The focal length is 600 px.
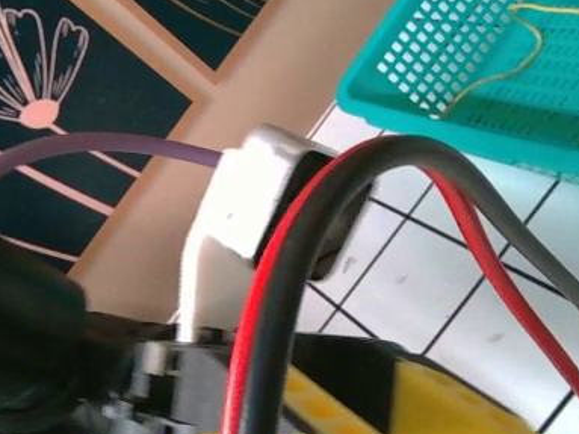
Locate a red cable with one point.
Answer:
[248, 331]

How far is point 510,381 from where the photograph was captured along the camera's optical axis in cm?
40.6

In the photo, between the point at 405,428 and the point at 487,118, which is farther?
the point at 487,118

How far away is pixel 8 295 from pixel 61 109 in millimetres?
482

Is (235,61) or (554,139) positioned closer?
(554,139)

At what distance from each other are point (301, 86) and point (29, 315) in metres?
0.605

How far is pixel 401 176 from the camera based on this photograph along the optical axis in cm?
57.4

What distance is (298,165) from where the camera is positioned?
18.2cm

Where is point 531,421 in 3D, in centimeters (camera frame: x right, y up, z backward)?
(14.9, -12.7, -38.3)

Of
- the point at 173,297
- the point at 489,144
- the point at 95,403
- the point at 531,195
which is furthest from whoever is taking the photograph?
the point at 173,297

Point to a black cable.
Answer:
(253, 374)

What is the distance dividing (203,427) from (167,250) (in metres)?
0.615

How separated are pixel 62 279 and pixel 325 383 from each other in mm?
108

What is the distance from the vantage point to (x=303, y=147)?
18.3 centimetres

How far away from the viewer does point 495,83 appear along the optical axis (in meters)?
0.547

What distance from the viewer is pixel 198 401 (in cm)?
14.5

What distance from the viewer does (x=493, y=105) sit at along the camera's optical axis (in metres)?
0.535

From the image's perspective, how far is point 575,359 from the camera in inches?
15.30

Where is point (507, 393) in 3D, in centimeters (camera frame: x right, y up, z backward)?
(14.1, -11.6, -40.3)
